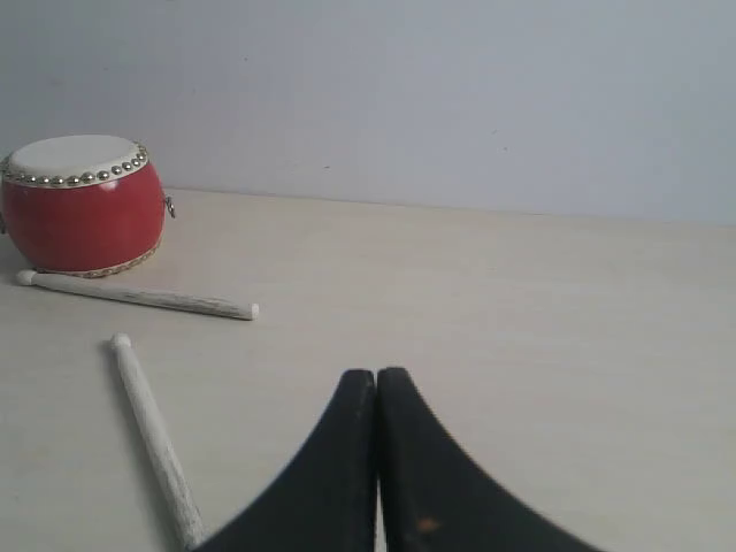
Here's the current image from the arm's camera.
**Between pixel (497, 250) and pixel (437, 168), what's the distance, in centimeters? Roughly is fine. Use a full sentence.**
The real-world distance between pixel (497, 250) and pixel (437, 168) is approximately 13 centimeters.

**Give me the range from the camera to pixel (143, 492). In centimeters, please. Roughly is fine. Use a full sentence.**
Along the camera's viewing axis, pixel (143, 492) is 32 centimeters out.

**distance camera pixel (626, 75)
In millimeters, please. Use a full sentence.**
The camera sees pixel (626, 75) at a depth of 595 millimeters.

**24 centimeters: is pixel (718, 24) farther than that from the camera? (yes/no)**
Yes

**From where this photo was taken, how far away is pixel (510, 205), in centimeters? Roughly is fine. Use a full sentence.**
Relative to the camera, pixel (510, 205) sits at a depth of 69 centimeters.

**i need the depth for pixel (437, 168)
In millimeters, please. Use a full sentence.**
Pixel (437, 168) lies at roughly 675 millimeters from the camera.

